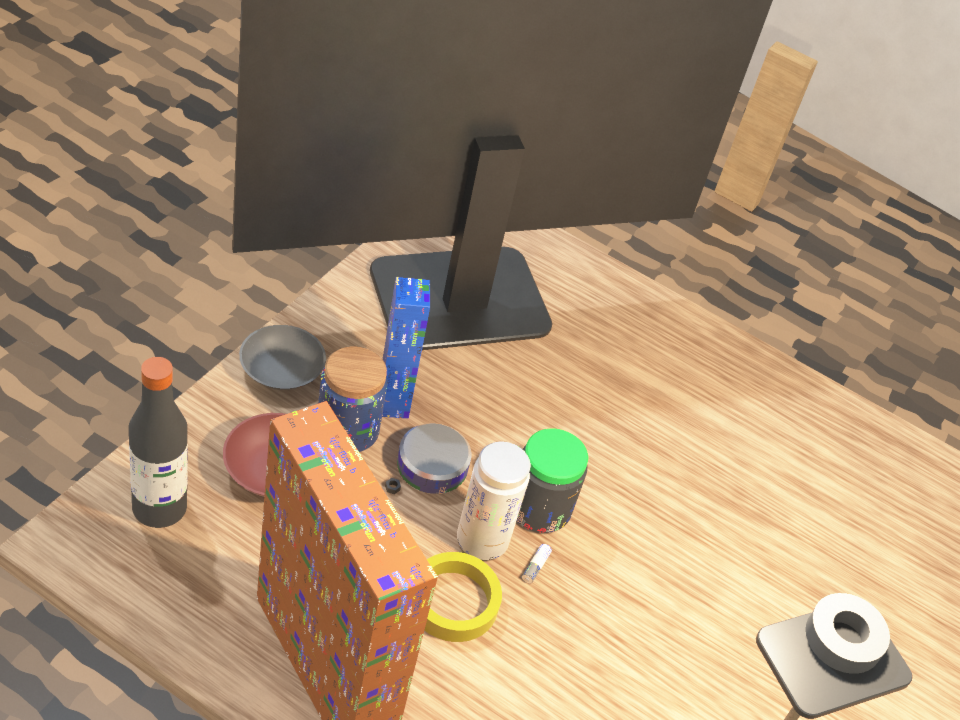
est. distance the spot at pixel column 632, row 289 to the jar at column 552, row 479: 0.46 meters
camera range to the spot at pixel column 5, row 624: 2.31 meters
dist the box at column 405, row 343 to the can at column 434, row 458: 0.14 meters
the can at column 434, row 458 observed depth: 1.56 meters
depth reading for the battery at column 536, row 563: 1.51 meters
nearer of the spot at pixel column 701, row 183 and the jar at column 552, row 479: the jar at column 552, row 479
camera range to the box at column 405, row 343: 1.54 meters
